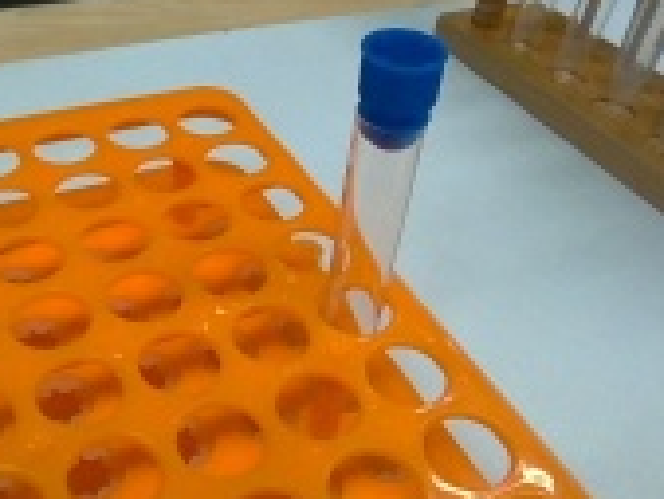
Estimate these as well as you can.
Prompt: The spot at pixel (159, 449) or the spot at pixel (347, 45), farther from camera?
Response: spot at pixel (347, 45)

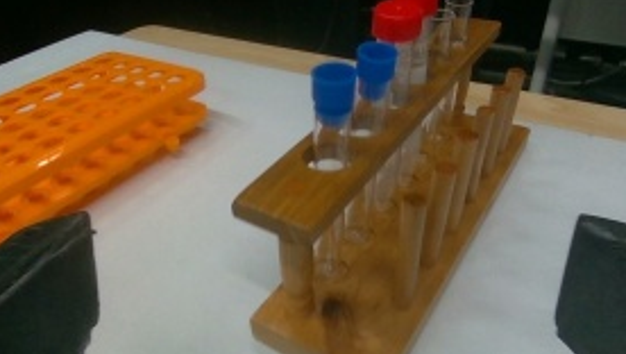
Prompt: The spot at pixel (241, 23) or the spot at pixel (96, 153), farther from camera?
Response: spot at pixel (241, 23)

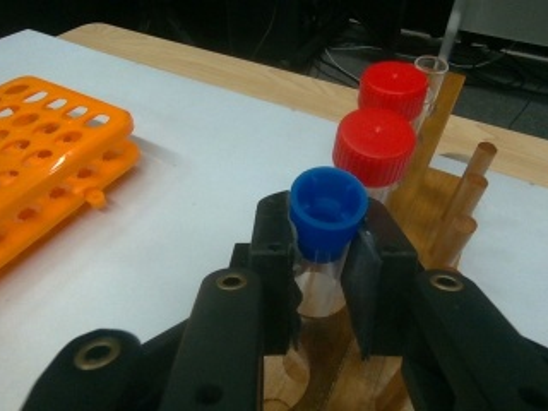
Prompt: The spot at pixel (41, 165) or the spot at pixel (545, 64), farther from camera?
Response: spot at pixel (545, 64)

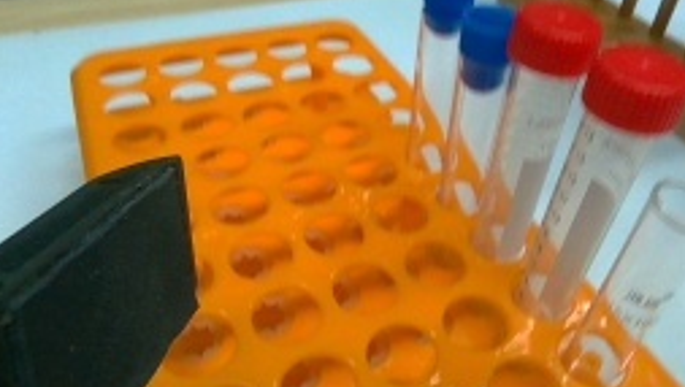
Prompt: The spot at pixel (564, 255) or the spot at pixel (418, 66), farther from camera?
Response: spot at pixel (418, 66)

